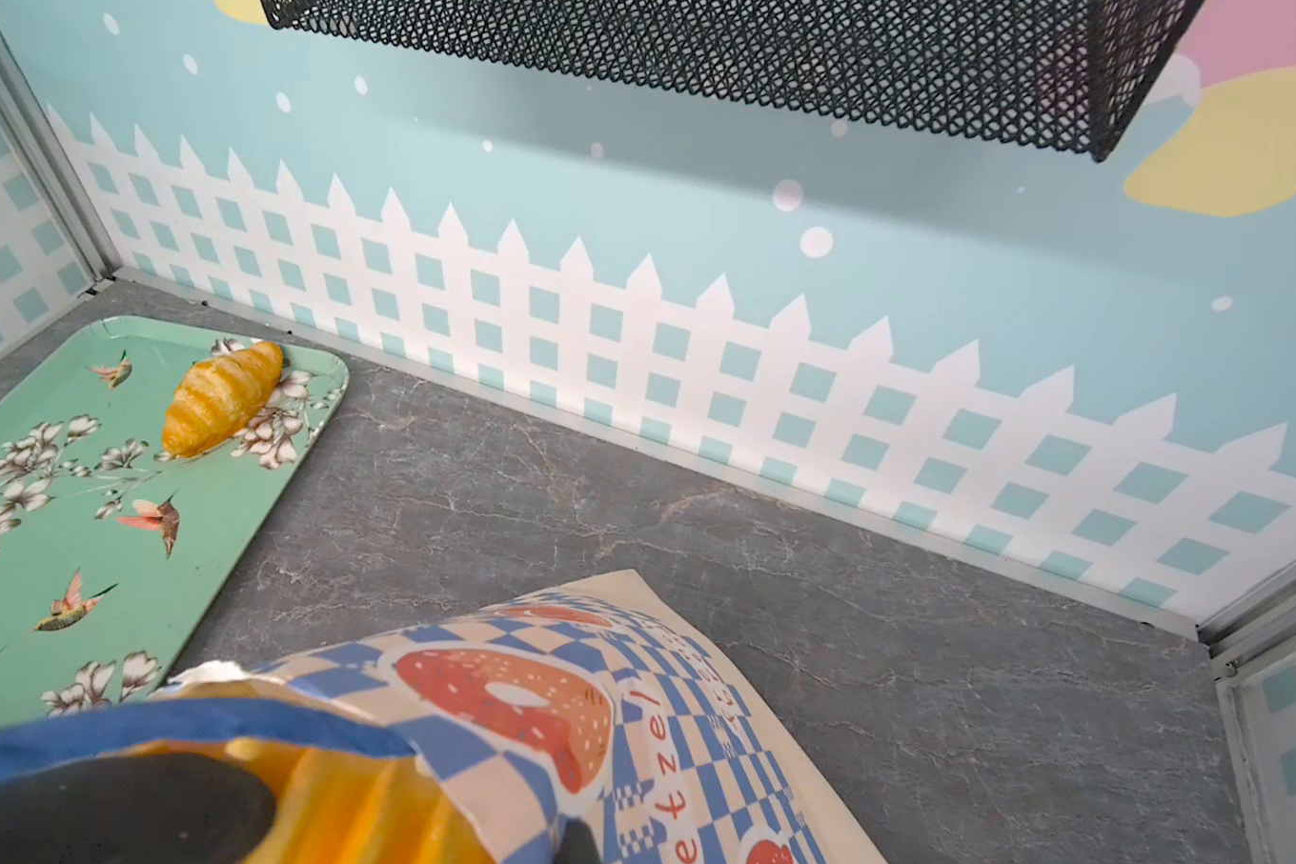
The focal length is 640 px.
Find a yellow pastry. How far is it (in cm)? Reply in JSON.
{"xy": [223, 390], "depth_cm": 57.7}
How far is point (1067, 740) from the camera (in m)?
0.438
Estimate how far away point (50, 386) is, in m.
0.636
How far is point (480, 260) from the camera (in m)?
0.577
